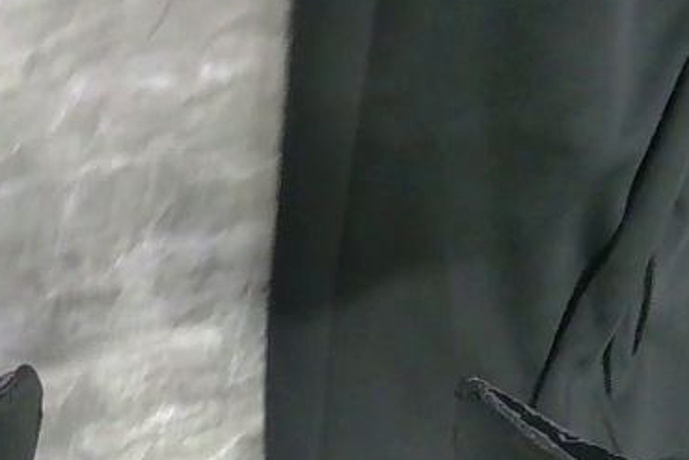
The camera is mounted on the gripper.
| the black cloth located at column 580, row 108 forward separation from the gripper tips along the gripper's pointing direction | 9cm |
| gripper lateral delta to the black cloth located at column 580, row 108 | right: 9cm |
